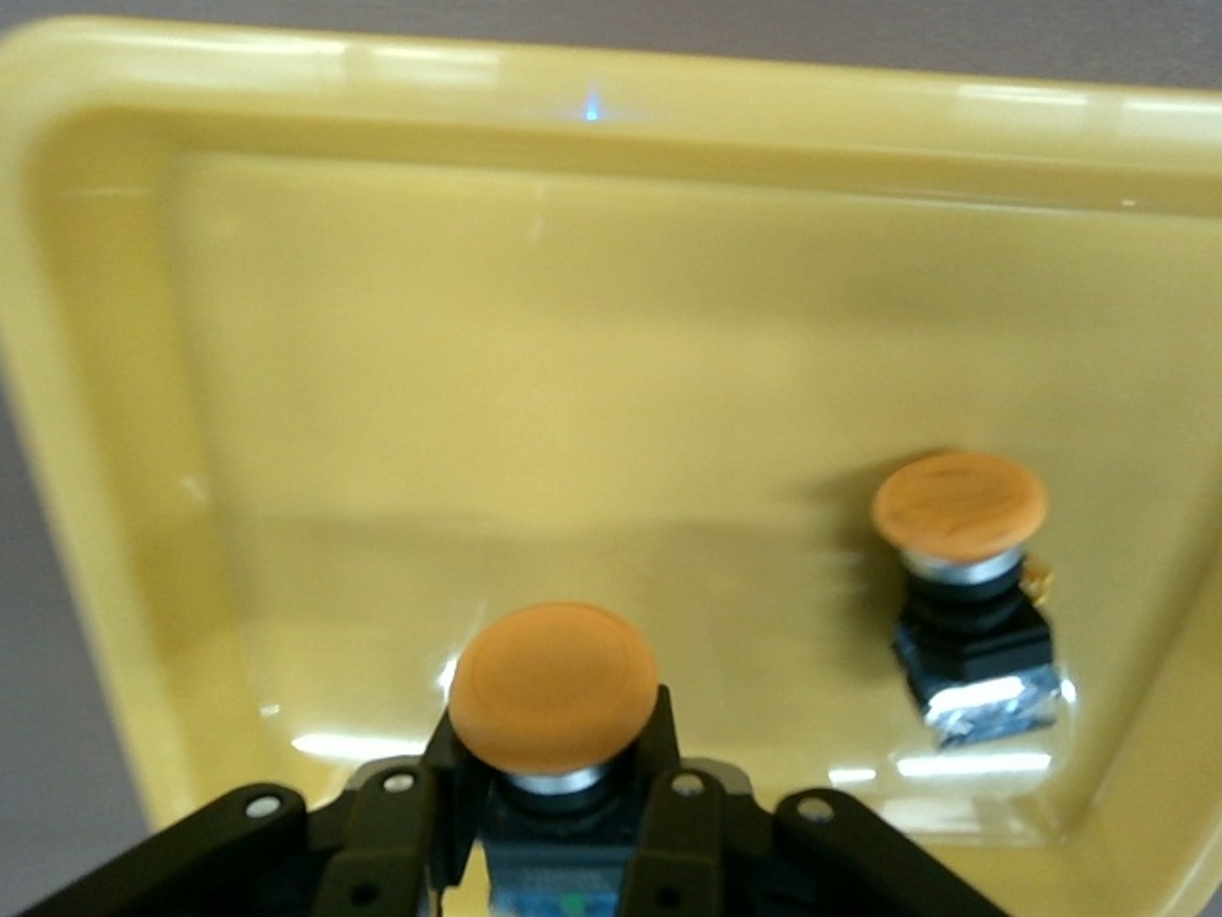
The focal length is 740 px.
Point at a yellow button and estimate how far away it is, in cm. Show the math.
Location: (554, 692)
Endpoints: (451, 689), (655, 689)
Size in the image = 655 - 451 = 204 px
Actual size ≈ 3.8 cm
Distance from the camera = focal length × actual size / size in the image = 740 × 3.8 / 204 = 13.8 cm
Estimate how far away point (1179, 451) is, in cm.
19.8
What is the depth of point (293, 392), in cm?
19.0
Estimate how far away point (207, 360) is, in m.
0.18
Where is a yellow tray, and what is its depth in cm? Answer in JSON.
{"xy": [405, 342], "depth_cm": 18.4}
